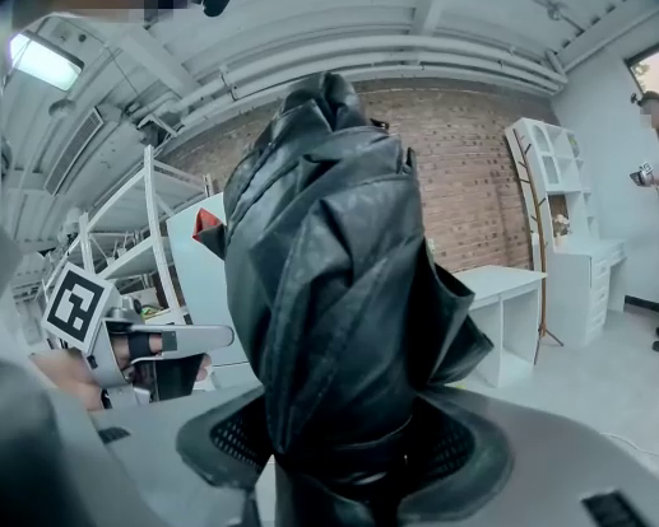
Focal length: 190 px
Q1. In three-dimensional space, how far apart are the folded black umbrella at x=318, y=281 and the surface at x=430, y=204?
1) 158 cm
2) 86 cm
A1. 1

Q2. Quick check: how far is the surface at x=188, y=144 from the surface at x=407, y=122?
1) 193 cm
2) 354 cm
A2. 1

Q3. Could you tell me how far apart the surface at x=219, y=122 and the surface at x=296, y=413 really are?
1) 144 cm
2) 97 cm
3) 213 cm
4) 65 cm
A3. 3

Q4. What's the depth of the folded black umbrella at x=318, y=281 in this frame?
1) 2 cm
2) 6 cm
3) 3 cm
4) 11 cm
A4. 2

